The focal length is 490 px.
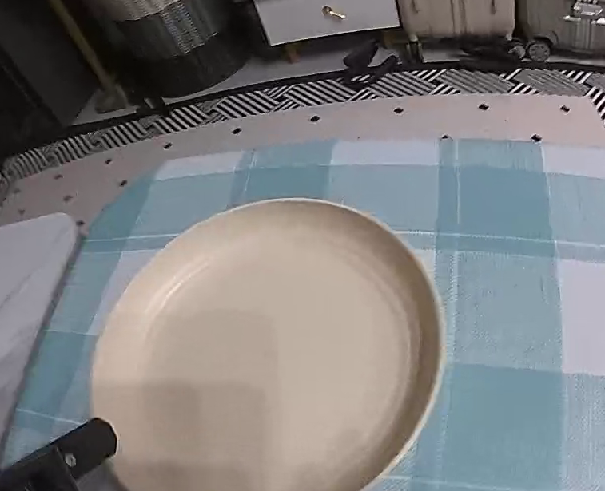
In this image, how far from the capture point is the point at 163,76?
4.434 feet

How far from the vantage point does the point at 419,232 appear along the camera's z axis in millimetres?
297

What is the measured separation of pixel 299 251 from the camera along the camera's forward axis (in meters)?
0.30

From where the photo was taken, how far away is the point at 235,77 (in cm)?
138.0

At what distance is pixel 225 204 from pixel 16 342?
0.975ft

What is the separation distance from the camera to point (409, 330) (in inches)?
9.82

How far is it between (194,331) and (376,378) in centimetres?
11.3

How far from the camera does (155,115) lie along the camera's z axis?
137.5cm

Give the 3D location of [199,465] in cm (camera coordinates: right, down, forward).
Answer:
(-5.4, 11.3, 23.3)

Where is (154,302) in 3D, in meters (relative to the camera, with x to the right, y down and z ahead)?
(-0.092, 0.033, 0.294)

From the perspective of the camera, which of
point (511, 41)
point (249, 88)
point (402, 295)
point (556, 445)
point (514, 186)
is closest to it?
point (556, 445)

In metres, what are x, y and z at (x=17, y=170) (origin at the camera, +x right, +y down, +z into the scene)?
(-0.951, -0.309, 1.467)

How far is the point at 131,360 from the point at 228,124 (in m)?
1.03

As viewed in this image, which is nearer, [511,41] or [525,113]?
[525,113]

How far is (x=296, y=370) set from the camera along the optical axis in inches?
10.13

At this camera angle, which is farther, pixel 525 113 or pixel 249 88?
pixel 249 88

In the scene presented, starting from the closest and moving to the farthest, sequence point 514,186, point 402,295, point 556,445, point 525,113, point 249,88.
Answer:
point 556,445 → point 402,295 → point 514,186 → point 525,113 → point 249,88

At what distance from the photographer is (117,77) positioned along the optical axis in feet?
4.98

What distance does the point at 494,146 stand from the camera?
329 millimetres

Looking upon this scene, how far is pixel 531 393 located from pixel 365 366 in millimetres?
88

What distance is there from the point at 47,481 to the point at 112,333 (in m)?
0.15

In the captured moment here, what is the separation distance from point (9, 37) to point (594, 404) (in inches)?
63.47

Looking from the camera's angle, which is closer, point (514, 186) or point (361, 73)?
point (514, 186)
